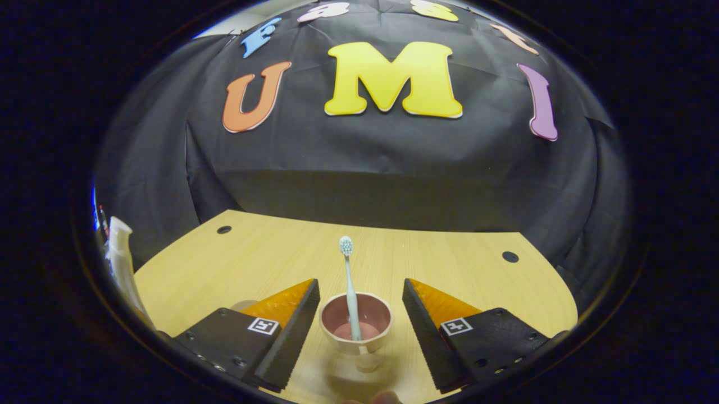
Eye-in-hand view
Check whether the distance from the camera to the spot at pixel (487,125) exceeds 220 millimeters. -> Yes.
Check whether the distance from the camera to the spot at pixel (301,315) exceeds 49 millimeters. -> Yes.
Check whether the distance from the camera to the spot at pixel (485,116) exceeds 800 millimeters. -> No.
Check whether the distance from the camera to the spot at pixel (411,295) exceeds 300 millimeters. -> No.
Check whether the distance from the camera to the spot at pixel (409,148) exceeds 720 millimeters. -> No.
Check whether the distance from the camera to the spot at pixel (298,210) exceeds 330 millimeters. -> Yes.
